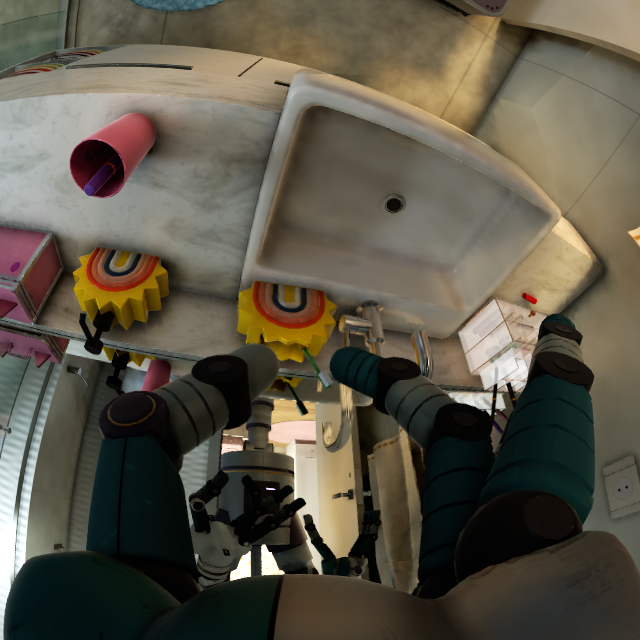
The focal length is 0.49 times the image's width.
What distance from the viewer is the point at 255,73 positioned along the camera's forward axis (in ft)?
1.582

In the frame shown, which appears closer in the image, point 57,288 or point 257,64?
point 57,288

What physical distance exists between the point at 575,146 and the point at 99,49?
142.0 cm

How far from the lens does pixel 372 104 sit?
0.294m

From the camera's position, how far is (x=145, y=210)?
0.388 m

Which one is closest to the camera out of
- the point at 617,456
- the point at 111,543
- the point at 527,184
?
the point at 111,543

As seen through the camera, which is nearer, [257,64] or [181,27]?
[257,64]

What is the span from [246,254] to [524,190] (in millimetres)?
433

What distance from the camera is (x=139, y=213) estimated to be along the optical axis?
1.282 feet

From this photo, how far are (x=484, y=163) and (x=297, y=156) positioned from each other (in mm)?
273

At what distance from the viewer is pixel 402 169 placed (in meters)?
0.464

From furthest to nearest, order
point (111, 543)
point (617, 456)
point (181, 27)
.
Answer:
point (181, 27) > point (617, 456) > point (111, 543)

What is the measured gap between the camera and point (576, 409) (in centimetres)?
7.1

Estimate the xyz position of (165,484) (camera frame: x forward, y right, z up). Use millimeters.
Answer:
(90, -54, -58)

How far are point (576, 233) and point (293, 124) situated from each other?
0.708 metres

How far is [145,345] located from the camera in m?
0.446

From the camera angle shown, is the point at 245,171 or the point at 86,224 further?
the point at 86,224

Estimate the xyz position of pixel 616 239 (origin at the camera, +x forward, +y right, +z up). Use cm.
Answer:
(47.6, 68.6, 18.6)

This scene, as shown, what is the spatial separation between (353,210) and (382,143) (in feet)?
0.451

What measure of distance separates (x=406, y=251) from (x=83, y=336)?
2.036 feet

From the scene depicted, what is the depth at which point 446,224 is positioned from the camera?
0.555 meters

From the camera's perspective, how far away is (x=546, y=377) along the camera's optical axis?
0.302 feet

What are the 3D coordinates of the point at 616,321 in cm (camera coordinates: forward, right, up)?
(47.2, 65.5, -0.3)
